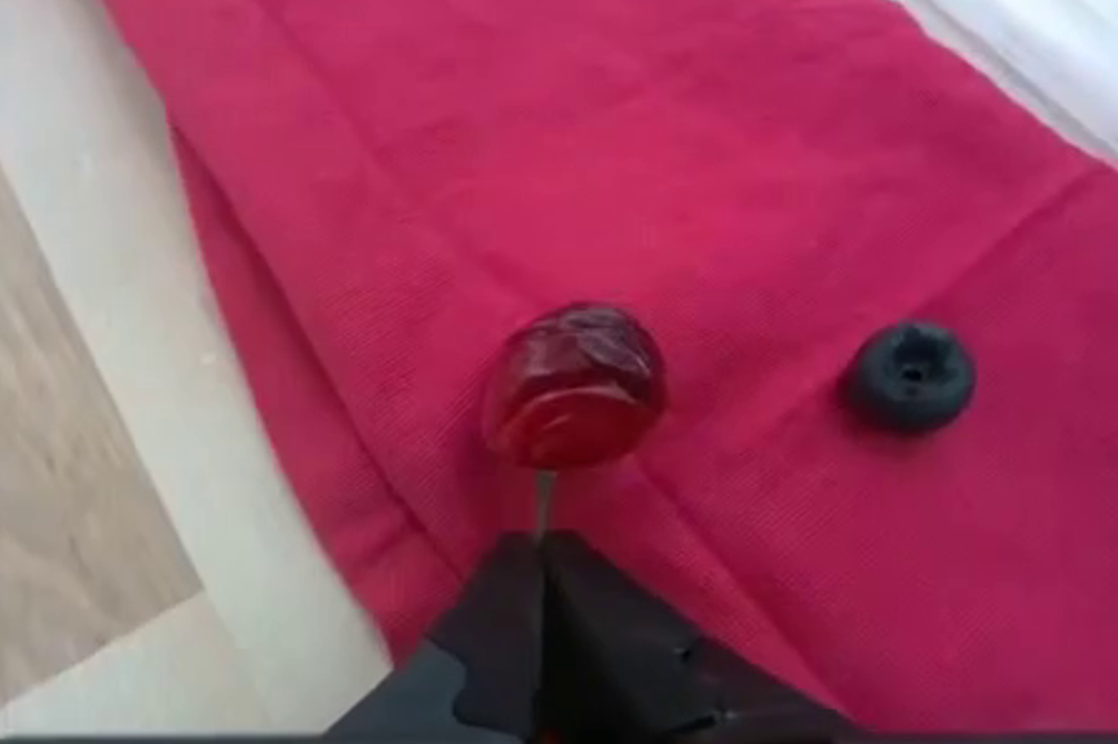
How wide is the small round red fruit from the gripper's point of view in cm? Digits only.
2.2
How wide is the dark berry from the gripper's point of view in cm? Digits only.
1.4
depth from camera for the small round red fruit
(in cm) Digits only.
9.9
Find the depth of the thin stem. (in cm) Digits only.
10.9
